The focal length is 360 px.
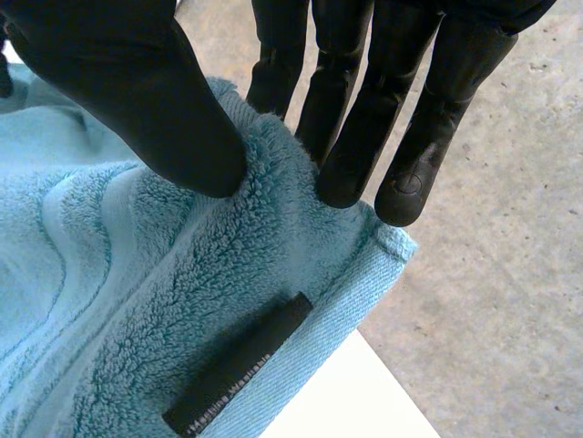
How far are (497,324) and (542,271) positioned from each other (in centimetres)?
12.2

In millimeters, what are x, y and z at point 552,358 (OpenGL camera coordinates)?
(456, -245, -614)

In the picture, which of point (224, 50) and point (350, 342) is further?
point (224, 50)

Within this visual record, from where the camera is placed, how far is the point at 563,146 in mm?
593

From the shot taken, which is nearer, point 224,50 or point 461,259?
point 461,259

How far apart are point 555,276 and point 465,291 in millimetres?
143

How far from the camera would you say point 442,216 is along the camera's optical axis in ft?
2.246

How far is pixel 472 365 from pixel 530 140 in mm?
422

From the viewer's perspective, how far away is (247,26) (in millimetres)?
861

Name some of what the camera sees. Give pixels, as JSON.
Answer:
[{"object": "teal towel", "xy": [110, 302]}, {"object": "black woven label", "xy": [239, 364]}]

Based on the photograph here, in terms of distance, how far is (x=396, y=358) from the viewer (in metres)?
0.738

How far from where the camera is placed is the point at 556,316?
1.998 feet

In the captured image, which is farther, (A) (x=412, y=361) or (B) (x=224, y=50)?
(B) (x=224, y=50)

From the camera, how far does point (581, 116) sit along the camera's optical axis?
58.0 cm

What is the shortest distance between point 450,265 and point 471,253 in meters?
0.043

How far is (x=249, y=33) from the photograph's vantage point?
2.824ft

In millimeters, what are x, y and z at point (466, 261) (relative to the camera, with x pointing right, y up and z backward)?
(334, -85, -669)

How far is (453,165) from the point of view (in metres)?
0.672
